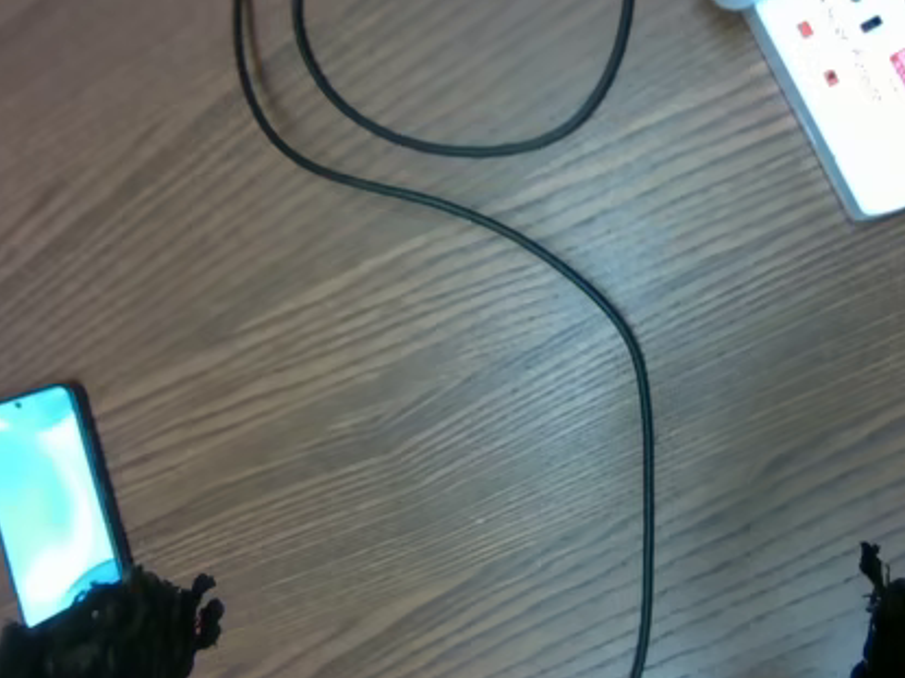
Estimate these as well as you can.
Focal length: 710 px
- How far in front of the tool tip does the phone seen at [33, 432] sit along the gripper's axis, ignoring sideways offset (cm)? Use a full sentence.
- Counting only the direction the gripper points, the phone seen at [33, 432] is ahead of the jaw tips by 26.4 centimetres.
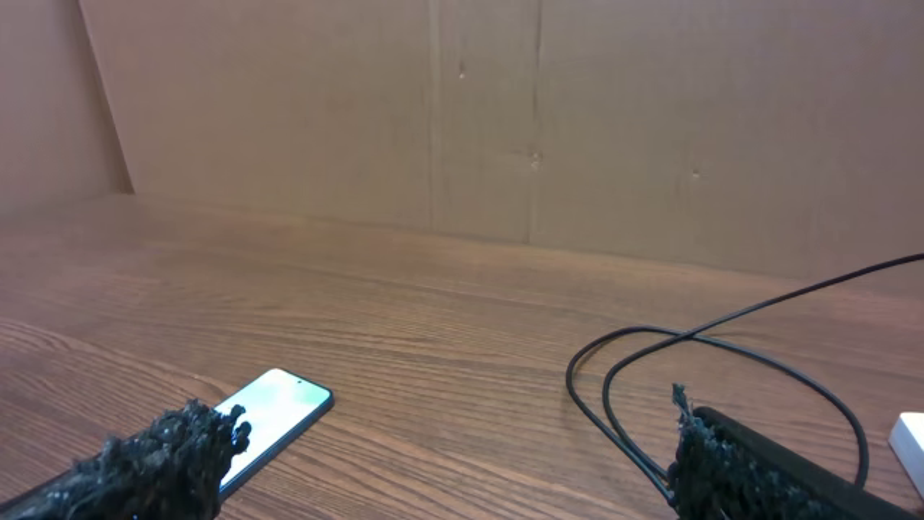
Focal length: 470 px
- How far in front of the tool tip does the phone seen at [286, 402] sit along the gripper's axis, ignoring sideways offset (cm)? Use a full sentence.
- Counting only the direction the gripper points, the phone seen at [286, 402] is ahead of the jaw tips by 21.3 centimetres.
